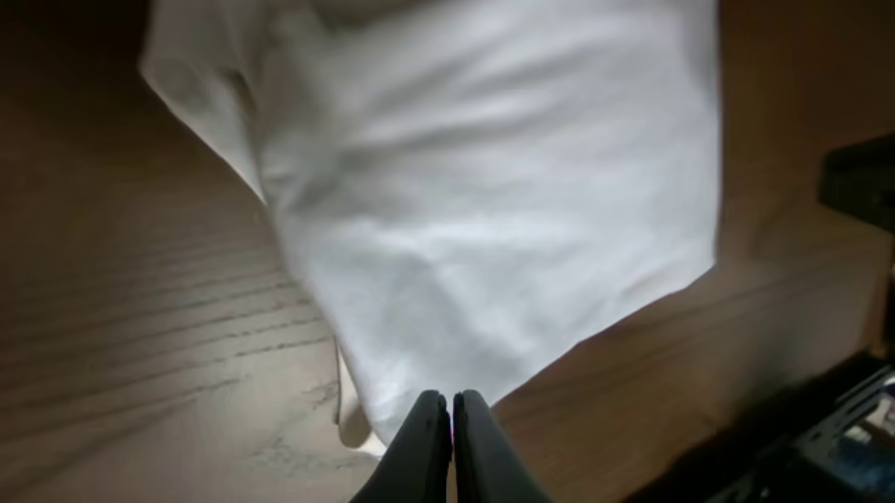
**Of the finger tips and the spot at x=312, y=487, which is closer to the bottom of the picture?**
the spot at x=312, y=487

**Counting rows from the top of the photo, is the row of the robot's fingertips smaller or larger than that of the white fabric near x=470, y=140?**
larger

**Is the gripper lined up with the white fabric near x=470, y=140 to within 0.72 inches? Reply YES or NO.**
NO

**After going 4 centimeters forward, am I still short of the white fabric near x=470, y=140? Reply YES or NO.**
YES

